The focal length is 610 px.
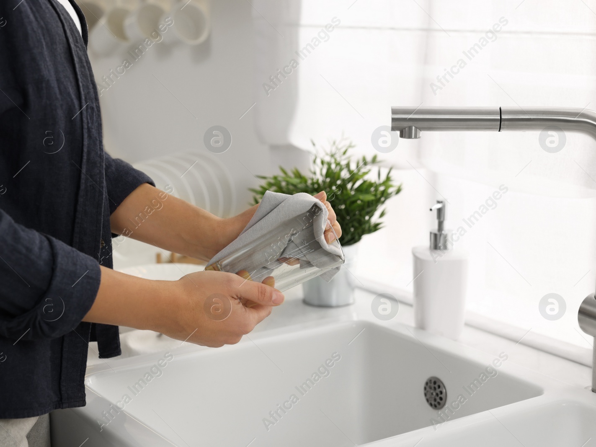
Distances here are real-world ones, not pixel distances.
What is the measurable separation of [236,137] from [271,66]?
184mm

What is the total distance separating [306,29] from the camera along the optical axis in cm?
135

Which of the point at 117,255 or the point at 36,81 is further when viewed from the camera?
the point at 117,255

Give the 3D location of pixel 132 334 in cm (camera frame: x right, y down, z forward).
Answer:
(-26, 18, 96)

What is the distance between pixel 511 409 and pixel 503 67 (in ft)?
1.79

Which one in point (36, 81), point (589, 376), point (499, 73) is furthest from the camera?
point (499, 73)

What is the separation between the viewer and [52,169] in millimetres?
508

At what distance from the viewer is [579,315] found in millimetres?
681

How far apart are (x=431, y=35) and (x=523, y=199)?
0.34m

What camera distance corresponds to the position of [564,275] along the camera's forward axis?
935mm

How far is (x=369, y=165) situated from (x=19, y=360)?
2.90 ft

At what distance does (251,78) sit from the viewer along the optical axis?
56.4 inches

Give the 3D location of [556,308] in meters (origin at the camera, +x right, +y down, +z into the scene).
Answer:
(0.41, 0.13, 0.96)

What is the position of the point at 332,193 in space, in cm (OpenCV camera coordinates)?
(6, -5, 107)

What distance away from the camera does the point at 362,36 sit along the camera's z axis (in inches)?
49.1

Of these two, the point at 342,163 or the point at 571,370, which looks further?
the point at 342,163

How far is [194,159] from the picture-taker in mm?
1438

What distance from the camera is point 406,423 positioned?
883 mm

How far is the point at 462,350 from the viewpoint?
0.85 m

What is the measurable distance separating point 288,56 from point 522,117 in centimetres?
83

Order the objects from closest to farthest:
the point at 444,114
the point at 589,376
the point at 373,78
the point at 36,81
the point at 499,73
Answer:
1. the point at 36,81
2. the point at 444,114
3. the point at 589,376
4. the point at 499,73
5. the point at 373,78

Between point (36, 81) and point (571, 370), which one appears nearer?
point (36, 81)

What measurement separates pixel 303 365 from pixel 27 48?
618mm
